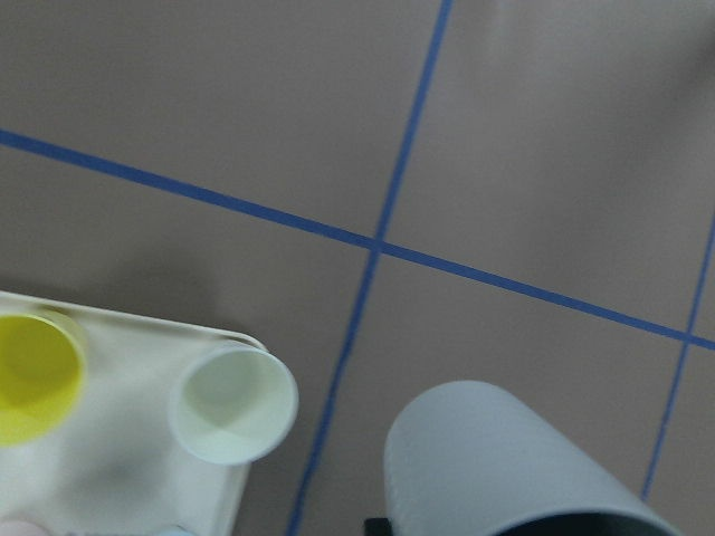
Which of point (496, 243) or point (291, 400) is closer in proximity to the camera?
point (291, 400)

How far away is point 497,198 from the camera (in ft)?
1.59

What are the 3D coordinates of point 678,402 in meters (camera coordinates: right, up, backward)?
(0.365, -0.150, -0.590)

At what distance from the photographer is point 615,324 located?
548 millimetres

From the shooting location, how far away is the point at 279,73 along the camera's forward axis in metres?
0.41

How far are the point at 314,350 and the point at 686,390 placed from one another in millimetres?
448

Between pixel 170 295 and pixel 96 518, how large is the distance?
0.17 meters

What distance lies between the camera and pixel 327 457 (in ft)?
1.45

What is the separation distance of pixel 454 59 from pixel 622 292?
299 mm

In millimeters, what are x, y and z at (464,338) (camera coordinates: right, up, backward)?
(99, -63, -483)

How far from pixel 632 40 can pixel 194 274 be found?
0.49 meters

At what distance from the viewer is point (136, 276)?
0.38 m

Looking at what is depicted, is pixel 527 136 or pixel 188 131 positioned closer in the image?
pixel 188 131

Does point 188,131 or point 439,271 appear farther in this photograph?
point 439,271

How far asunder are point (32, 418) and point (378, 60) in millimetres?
365

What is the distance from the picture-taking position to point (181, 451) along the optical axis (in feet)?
1.30

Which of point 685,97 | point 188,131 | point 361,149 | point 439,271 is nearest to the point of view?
point 188,131

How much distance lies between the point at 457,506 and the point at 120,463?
12.49 inches

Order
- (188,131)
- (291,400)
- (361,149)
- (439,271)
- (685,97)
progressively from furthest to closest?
(685,97) > (439,271) > (361,149) > (188,131) > (291,400)

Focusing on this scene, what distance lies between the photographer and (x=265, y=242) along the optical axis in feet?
1.35

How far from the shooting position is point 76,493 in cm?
37.2

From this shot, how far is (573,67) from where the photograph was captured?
508mm

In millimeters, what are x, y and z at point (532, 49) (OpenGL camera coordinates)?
(164, 209, -490)
